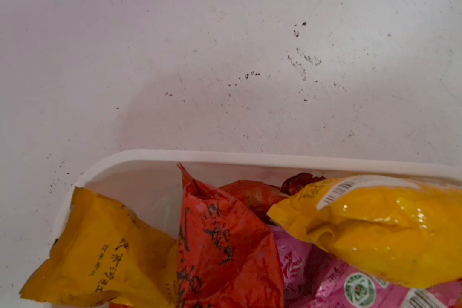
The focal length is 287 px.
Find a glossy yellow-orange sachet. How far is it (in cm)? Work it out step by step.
Location: (401, 234)
Opposite edges: (394, 282), (411, 181)
Size in pixels = √((411 - 394)² + (282 - 181)²) = 102 px
Physical size ≈ 3.6 cm
Depth = focal length · physical size / size in pixels = 287 · 3.6 / 102 = 10.1 cm
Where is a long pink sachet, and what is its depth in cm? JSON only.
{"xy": [362, 301], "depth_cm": 12.8}
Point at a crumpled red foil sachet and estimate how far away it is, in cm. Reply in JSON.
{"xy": [229, 262], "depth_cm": 12.4}
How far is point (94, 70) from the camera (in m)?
0.23
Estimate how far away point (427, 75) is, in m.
0.20
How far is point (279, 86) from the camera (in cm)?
21.4
